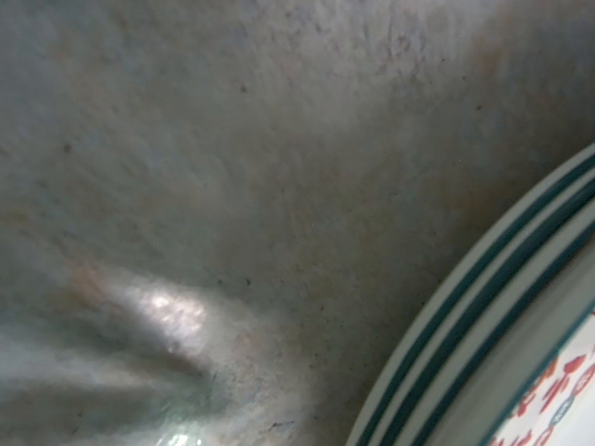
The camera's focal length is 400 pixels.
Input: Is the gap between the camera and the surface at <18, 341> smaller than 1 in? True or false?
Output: False.
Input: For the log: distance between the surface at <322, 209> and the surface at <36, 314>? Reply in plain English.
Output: About 2.3 in.
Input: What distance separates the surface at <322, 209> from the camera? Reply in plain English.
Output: It's about 3.7 in away.
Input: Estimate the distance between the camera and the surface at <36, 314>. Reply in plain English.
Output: 2.9 in from the camera.
